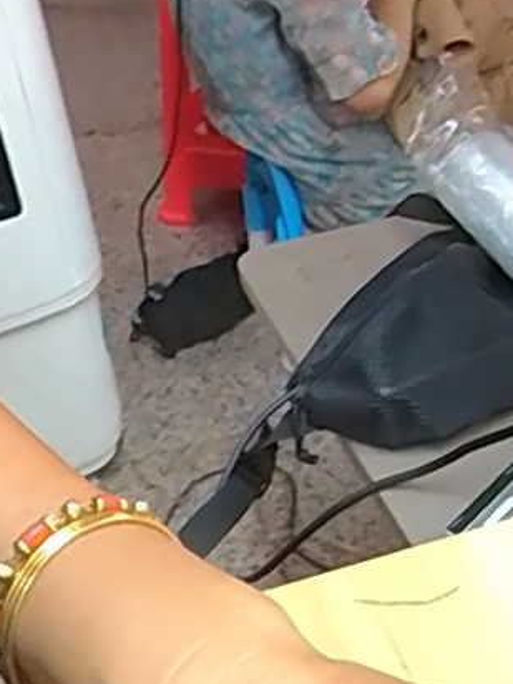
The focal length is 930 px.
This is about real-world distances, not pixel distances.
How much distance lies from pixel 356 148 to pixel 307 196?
9.9 centimetres

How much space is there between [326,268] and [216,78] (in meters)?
0.561

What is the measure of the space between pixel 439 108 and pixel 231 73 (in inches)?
21.71

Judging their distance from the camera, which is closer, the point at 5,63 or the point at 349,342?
the point at 349,342

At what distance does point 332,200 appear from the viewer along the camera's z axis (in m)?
1.326

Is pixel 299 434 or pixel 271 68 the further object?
pixel 271 68

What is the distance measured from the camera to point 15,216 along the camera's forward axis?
1.047 metres

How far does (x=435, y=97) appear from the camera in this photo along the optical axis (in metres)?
0.745

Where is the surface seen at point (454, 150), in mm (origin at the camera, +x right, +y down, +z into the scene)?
(151, -146, 709)

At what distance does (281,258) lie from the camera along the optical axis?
0.813m

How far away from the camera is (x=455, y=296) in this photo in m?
0.641

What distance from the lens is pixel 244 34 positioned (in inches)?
46.65

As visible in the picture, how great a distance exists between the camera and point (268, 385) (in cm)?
153.2

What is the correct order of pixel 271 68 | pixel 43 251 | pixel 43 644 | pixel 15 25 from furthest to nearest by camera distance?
pixel 271 68 → pixel 43 251 → pixel 15 25 → pixel 43 644

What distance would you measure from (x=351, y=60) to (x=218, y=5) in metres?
0.196

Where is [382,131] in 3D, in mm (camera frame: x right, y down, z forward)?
(177, -293, 1307)

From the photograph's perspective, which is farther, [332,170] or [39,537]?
[332,170]

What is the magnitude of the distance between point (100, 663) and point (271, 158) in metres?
1.146

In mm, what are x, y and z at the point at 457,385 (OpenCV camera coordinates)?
(133, 29, 602)

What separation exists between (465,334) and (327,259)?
0.223 m

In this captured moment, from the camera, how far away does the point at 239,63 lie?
1228mm

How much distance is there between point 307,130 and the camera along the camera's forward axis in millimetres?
1272

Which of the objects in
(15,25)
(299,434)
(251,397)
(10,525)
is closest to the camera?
(10,525)
